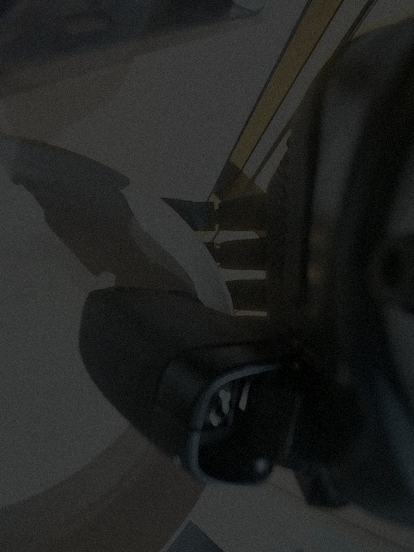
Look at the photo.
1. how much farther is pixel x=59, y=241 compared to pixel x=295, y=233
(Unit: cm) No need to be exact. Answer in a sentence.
The depth gap between pixel x=295, y=233 and the farther pixel x=59, y=241 is 5 cm.
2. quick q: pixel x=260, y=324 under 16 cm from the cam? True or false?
True
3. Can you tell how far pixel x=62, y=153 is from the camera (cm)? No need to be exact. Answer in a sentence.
As far as I can tell, pixel x=62, y=153 is 9 cm from the camera.
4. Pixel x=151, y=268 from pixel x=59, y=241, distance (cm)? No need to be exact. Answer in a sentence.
Pixel x=151, y=268 and pixel x=59, y=241 sit about 4 cm from each other.
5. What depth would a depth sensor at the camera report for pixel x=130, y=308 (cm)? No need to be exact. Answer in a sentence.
Pixel x=130, y=308 lies at roughly 8 cm from the camera.
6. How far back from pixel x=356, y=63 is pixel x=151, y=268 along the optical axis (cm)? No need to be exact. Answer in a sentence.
The depth offset of pixel x=151, y=268 relative to pixel x=356, y=63 is 7 cm.
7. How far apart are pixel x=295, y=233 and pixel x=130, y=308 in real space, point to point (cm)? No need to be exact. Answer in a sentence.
Pixel x=295, y=233 and pixel x=130, y=308 sit about 5 cm from each other.
